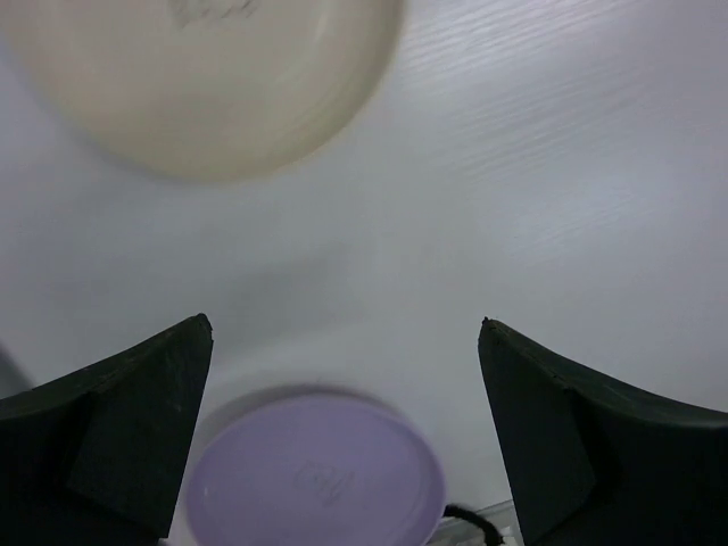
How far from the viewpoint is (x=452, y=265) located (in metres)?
0.296

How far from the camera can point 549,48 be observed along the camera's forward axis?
0.250 m

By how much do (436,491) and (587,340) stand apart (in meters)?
0.172

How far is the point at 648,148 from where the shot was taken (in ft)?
0.905

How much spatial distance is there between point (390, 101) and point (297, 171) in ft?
0.221

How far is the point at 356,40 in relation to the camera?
237mm

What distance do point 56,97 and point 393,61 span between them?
180mm

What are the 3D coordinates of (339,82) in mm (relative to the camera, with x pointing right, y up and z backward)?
(-16, 105, -244)

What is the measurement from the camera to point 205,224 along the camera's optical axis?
0.274 meters

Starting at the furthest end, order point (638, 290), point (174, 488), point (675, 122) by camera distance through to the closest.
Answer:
point (638, 290)
point (675, 122)
point (174, 488)

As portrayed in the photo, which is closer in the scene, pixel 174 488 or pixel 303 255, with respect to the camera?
pixel 174 488

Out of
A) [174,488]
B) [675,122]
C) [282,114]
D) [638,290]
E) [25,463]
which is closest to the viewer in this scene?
[25,463]

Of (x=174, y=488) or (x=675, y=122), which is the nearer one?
(x=174, y=488)

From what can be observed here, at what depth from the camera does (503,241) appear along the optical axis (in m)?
0.292

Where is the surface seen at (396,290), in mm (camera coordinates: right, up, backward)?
(19, -12, -299)

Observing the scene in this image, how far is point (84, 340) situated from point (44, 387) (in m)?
0.252

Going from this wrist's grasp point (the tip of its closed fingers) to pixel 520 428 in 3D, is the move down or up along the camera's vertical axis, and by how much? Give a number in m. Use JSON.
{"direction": "down", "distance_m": 0.020}

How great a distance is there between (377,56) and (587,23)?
12.0 centimetres

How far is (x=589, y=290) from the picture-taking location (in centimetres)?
31.1

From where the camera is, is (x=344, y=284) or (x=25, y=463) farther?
(x=344, y=284)

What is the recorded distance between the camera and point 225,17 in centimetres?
22.9

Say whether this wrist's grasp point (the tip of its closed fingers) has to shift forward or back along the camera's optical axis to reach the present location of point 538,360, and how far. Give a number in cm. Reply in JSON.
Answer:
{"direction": "back", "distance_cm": 4.5}

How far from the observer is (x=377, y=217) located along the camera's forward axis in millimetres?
280

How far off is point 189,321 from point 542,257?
23.7cm

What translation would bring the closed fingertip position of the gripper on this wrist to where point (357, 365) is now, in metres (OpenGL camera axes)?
(-0.001, -0.048, -0.171)

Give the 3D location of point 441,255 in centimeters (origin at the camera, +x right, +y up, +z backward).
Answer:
(4.8, 1.2, -29.2)

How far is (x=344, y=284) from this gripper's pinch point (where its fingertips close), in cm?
14.7
